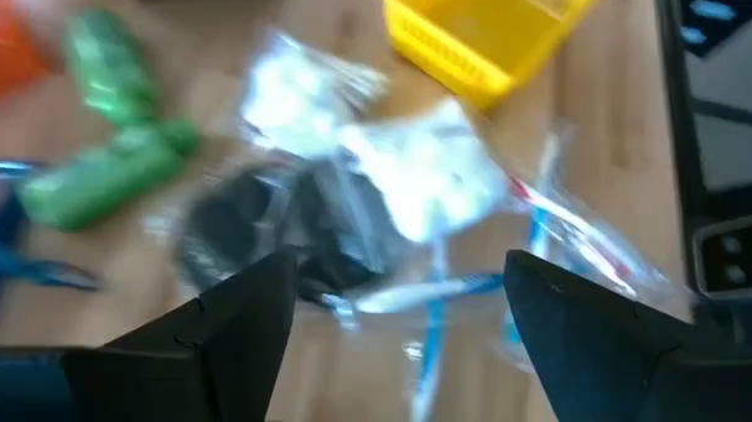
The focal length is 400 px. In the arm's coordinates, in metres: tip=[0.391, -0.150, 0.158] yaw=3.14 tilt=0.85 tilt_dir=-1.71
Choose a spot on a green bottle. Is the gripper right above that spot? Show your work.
Green bottle: at (73, 194)
Going straight down, the gripper lands at: (346, 348)
Gap right in the image ≈ -0.163 m
Gap up in the image ≈ 0.078 m
Image right, in the arm's axes = (cos(yaw), sin(yaw)) = (cos(3.14), sin(3.14)) = (-1.000, 0.002)
Image up, in the arm's axes = (-sin(yaw), cos(yaw)) = (-0.002, -1.000)
Move = gap right * image right + gap up * image up = -0.163 * (-1.000, 0.002) + 0.078 * (-0.002, -1.000) = (0.163, -0.078) m
Goal = tip + move = (0.391, -0.150) + (0.163, -0.078) = (0.554, -0.228) m
Length of the move = sqrt(0.163^2 + (-0.078)^2) = 0.181 m
Lined up (within 0.02 m)? 0.181 >= 0.02, so no
